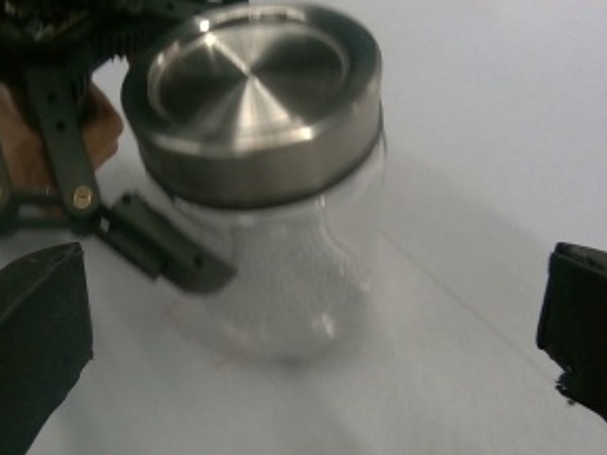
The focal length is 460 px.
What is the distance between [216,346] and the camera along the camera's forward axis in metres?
0.214

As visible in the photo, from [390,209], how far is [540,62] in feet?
0.580

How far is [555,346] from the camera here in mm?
91

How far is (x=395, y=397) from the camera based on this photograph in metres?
0.193

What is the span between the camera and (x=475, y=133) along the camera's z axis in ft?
0.956

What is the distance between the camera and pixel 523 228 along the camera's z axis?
0.243m

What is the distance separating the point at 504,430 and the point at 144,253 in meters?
0.153

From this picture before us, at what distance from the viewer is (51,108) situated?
5.08 inches

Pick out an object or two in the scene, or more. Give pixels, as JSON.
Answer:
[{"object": "jar", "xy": [272, 190]}]

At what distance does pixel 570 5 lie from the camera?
381 mm

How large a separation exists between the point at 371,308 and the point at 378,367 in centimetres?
2.9

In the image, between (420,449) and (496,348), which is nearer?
(420,449)

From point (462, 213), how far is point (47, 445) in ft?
0.753

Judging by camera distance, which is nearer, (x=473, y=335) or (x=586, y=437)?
(x=586, y=437)

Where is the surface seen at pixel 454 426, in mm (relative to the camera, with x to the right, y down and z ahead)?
(59, 79, 184)

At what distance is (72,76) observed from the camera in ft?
0.454

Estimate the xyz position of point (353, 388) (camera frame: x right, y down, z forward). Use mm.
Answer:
(21, 69, 197)

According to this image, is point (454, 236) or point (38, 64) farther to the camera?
point (454, 236)
